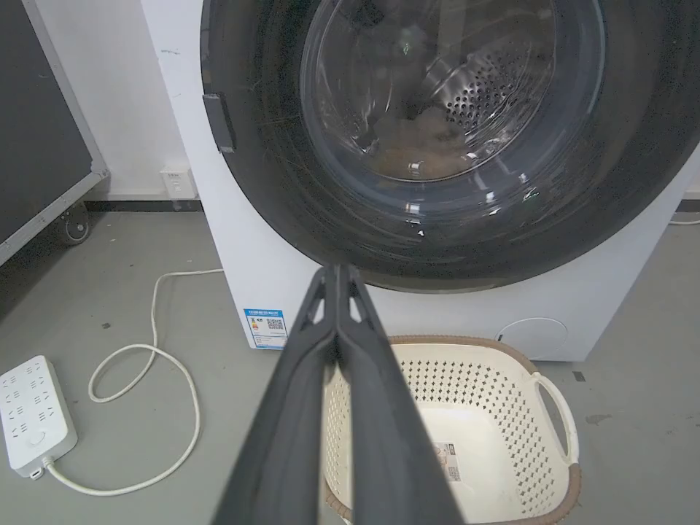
**Question:** what sideways direction should the cream perforated basket seen at (x=475, y=381) move in to be centred in the image horizontally? Return JSON.
**Answer:** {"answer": "left"}

**Question:** Toward the white washing machine seen at (x=452, y=143), how far does the white power strip seen at (x=41, y=436) need to go in each camera direction: left/right, up/down, forward/back? Use cm. Roughly is fine. Count right and down and forward as positive. Return JSON.
**Answer:** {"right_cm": 64, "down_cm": -44, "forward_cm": -14}

**Question:** Given a maximum jaw aperture of 8 cm, is the white power strip narrow enough to be grasped between the jaws? Return JSON.
**Answer:** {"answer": false}

